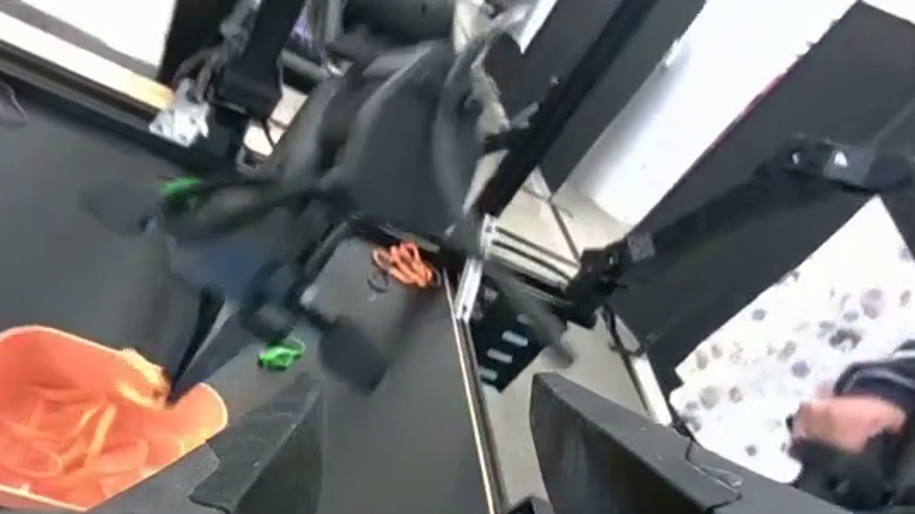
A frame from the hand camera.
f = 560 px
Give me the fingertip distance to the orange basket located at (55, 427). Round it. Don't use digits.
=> Thirty-six centimetres.
